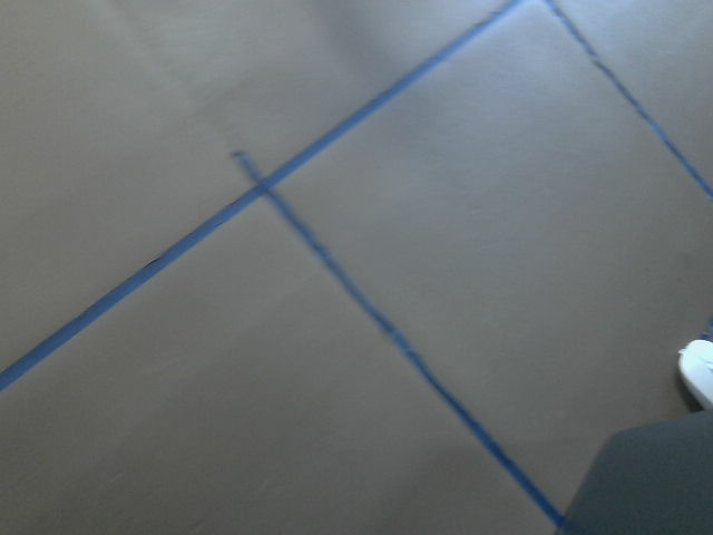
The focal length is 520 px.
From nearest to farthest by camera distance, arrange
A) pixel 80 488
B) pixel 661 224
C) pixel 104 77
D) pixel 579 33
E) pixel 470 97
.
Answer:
pixel 80 488 < pixel 104 77 < pixel 470 97 < pixel 661 224 < pixel 579 33

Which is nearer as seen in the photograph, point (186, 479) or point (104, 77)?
point (186, 479)

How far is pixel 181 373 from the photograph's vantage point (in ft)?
1.225

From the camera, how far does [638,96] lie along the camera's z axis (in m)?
0.591

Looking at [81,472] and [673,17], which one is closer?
[81,472]

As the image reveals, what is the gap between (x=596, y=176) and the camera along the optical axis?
53.9cm

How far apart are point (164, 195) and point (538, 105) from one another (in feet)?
1.253

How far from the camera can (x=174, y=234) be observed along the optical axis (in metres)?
0.396

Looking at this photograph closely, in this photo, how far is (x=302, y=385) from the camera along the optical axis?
0.396 metres

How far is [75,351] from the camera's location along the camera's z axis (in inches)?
14.05

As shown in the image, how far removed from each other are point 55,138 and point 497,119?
0.391 m

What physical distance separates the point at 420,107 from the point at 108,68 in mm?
270

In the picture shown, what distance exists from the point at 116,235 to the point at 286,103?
0.181 metres

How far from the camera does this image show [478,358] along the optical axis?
17.52 inches

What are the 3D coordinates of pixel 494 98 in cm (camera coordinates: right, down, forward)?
(13.8, -17.3, 52.1)

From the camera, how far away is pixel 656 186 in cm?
56.1

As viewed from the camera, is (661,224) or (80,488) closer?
(80,488)

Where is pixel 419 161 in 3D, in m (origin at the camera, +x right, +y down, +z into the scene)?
(0.057, -0.100, 0.476)

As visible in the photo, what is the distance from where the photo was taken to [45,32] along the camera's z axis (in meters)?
0.403

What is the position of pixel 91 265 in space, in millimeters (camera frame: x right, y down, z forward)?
(-191, -3, 373)

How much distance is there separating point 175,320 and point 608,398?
0.385 meters

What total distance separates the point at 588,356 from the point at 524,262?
0.105 m

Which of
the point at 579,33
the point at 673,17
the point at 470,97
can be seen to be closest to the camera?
the point at 470,97
